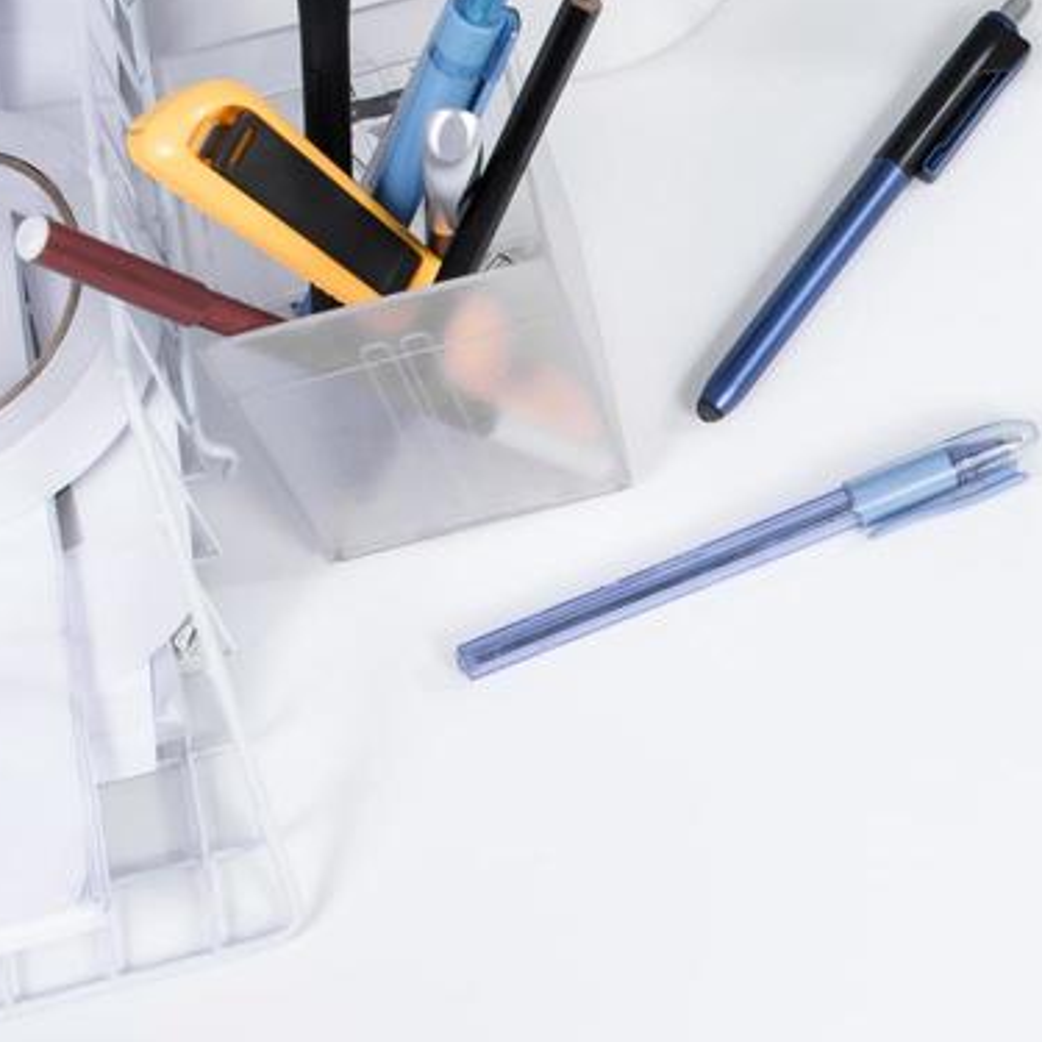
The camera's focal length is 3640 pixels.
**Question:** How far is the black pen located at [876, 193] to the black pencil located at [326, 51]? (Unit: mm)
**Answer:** About 155 millimeters, straight-line.

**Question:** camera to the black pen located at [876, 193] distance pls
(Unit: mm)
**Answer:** I'd say 884 millimeters.

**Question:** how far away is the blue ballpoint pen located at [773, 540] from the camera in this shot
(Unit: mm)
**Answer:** Depth: 859 millimeters.

